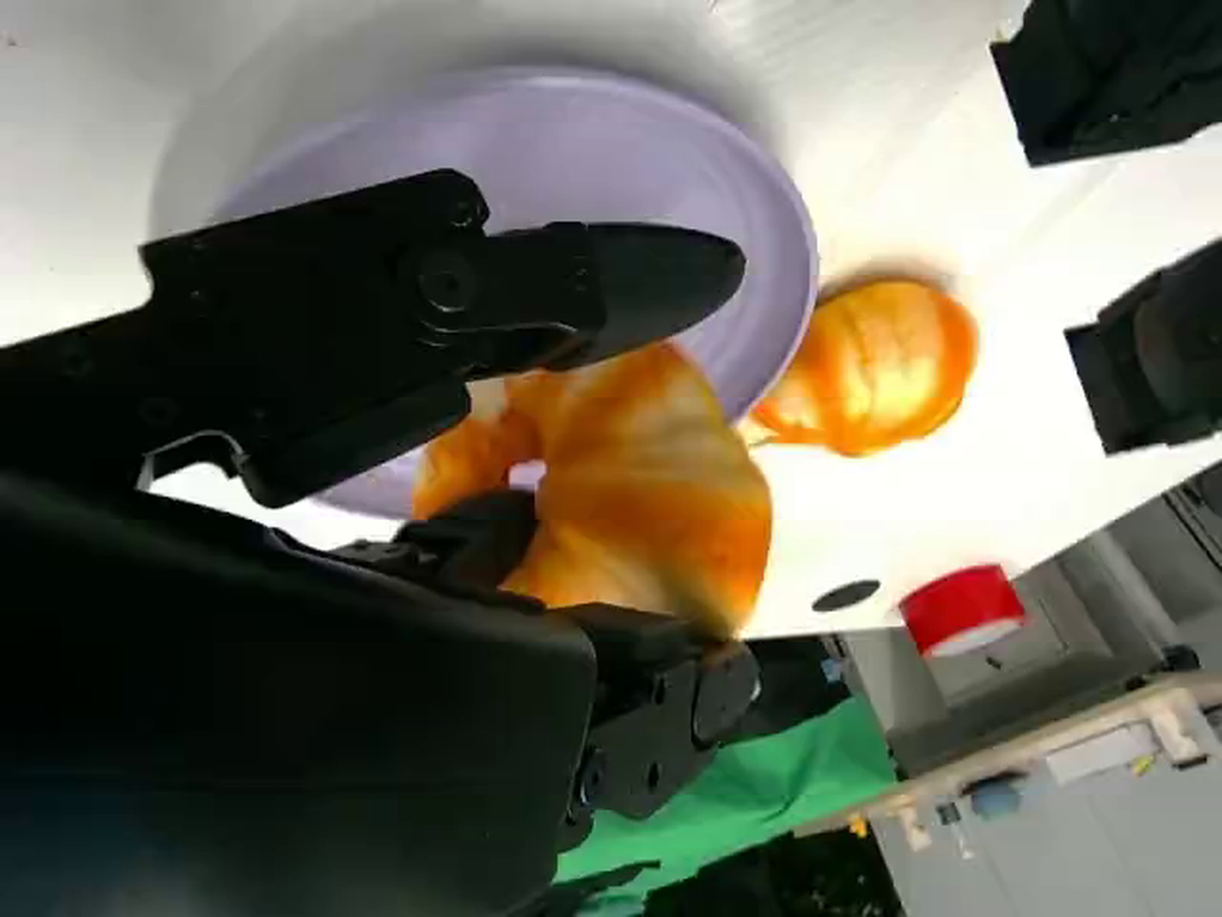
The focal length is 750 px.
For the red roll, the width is 9.7 cm.
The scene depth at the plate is 20.0 cm.
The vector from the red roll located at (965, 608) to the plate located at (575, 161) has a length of 54.7 cm.
